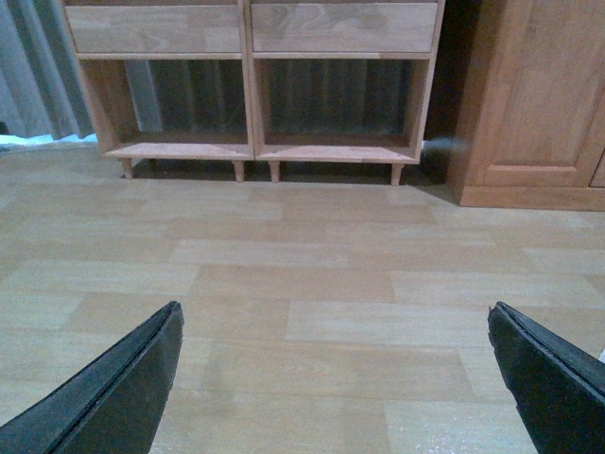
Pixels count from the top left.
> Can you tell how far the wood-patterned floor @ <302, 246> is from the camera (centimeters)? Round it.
roughly 105 centimeters
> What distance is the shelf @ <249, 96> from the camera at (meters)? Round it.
roughly 1.26 meters
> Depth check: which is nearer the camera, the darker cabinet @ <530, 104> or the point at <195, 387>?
the point at <195, 387>
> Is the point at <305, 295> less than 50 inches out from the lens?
yes
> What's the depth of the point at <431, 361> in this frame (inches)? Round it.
roughly 28 inches
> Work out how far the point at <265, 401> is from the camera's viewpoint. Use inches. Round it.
roughly 26 inches
